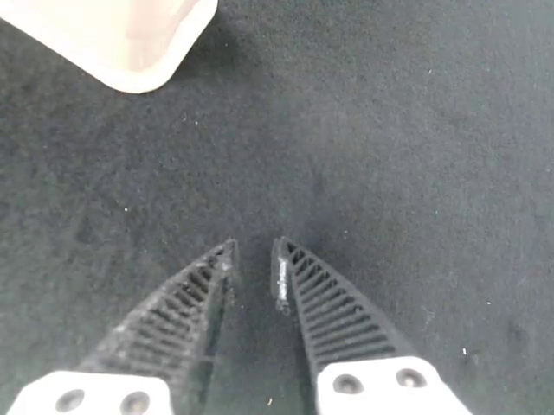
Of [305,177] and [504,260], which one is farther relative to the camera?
[504,260]

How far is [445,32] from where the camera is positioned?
0.25 m

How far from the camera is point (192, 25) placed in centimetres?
17.9

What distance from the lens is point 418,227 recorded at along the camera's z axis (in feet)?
0.69

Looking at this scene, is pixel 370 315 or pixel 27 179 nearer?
pixel 370 315

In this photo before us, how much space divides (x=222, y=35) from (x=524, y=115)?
0.671ft

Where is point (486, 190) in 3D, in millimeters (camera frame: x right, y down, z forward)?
(128, -6, 236)

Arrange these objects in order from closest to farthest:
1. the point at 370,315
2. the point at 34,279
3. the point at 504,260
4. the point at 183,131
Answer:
the point at 370,315 → the point at 34,279 → the point at 183,131 → the point at 504,260

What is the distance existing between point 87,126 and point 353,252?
0.13 m

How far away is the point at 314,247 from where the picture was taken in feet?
0.61

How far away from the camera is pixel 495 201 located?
237mm

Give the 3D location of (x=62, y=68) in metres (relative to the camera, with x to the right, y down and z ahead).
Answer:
(-0.084, -0.053, 0.159)

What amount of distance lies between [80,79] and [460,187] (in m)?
0.20

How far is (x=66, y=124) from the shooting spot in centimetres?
15.5

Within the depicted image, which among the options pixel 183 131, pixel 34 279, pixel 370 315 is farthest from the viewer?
pixel 183 131

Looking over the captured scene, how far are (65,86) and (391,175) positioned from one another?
0.16 meters

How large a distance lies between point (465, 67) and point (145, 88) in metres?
0.20

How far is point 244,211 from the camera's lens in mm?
176

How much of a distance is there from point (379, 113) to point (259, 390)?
0.15m

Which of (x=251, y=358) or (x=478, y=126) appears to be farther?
(x=478, y=126)

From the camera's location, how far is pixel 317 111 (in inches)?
7.91

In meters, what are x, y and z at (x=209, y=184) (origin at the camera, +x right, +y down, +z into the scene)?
(-0.028, -0.007, 0.172)

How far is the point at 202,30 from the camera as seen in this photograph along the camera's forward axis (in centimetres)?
18.5
